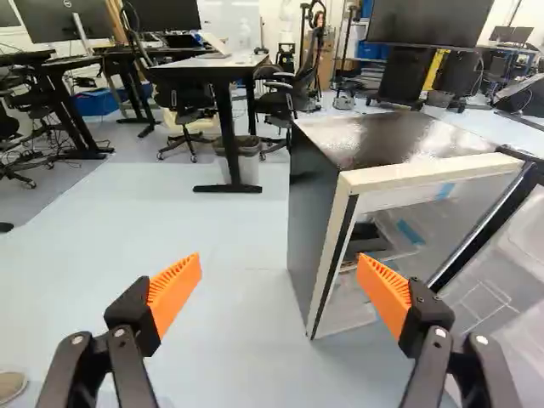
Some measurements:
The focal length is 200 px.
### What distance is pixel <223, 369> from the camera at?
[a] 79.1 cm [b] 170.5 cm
[a]

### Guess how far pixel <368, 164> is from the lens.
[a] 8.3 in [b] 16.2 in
[b]

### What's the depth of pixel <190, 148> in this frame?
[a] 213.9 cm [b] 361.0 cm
[a]

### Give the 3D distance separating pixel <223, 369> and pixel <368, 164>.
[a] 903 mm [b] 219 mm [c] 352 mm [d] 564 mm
[a]

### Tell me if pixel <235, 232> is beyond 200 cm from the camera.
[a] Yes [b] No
[b]

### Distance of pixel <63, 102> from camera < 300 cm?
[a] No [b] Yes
[b]

